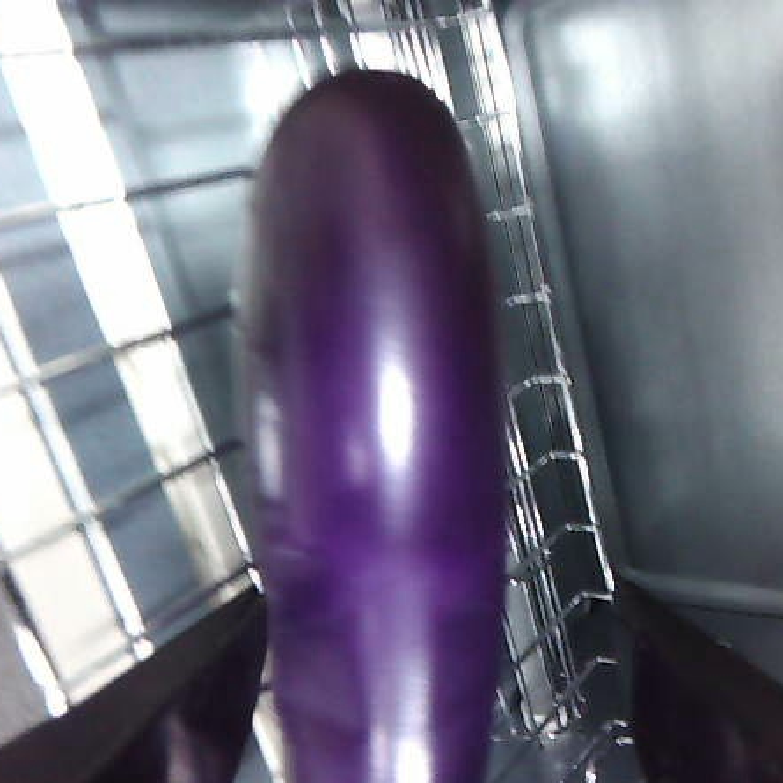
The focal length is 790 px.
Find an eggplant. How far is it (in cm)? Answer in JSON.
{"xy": [372, 303], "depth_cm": 10.2}
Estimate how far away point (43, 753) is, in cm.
7.6
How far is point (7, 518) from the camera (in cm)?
19.0
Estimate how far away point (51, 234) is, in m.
0.196
